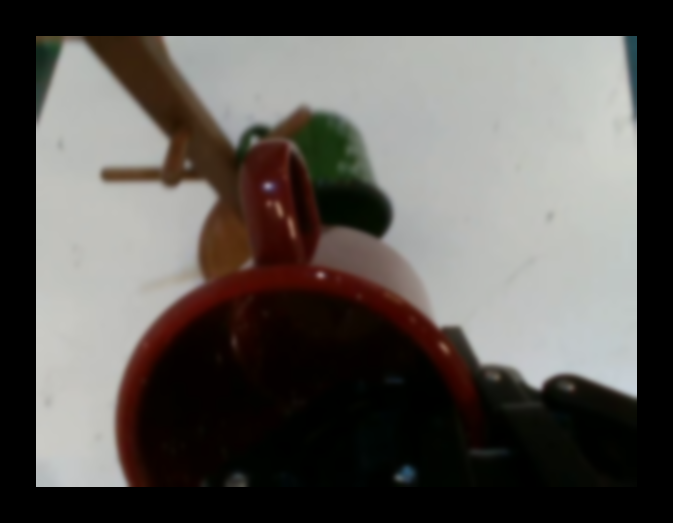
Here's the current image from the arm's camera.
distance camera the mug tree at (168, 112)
29.0cm
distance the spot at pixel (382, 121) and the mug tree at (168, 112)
27.4cm
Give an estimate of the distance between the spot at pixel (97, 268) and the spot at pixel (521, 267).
38.2cm
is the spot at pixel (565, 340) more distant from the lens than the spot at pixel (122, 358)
no
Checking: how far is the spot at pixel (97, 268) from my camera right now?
54.0cm
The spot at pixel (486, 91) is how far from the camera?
51.2cm
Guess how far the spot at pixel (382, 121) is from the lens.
52.6cm
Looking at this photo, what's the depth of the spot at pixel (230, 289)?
12.8cm
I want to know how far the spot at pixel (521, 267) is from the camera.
44.1cm
